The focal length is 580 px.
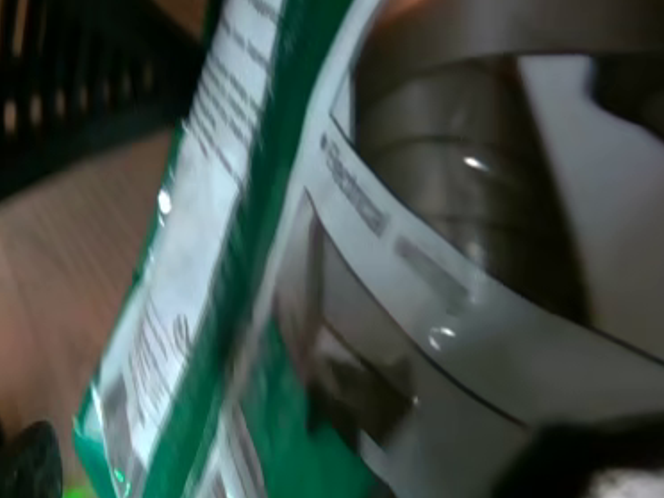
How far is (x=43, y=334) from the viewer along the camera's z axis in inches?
10.04

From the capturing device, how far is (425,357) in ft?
0.258

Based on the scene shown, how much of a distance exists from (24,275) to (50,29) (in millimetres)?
206

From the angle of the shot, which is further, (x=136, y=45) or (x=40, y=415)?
(x=40, y=415)

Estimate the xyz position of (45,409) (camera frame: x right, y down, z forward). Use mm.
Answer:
(-142, 80, 269)

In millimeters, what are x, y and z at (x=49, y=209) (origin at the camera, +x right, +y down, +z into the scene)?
(-117, -17, 226)

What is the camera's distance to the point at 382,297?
82 mm

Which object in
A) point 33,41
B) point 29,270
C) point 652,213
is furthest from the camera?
point 29,270

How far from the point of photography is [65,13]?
3.66 inches

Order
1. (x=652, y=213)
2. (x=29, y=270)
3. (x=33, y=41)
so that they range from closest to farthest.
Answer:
(x=652, y=213) < (x=33, y=41) < (x=29, y=270)

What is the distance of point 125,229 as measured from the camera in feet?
0.578

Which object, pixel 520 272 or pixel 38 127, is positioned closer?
pixel 520 272

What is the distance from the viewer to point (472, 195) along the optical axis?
7.2 centimetres

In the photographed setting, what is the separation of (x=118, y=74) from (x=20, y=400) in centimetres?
26.4

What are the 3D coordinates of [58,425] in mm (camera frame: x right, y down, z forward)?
(-130, 84, 257)

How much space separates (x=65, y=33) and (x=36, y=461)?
7.3 cm

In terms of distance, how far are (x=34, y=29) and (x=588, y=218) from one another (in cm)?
8.6

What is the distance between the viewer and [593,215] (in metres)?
0.067

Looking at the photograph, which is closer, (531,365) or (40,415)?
(531,365)

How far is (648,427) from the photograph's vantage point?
0.073 metres

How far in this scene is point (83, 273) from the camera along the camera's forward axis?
0.683 feet

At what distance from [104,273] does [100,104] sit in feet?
0.322
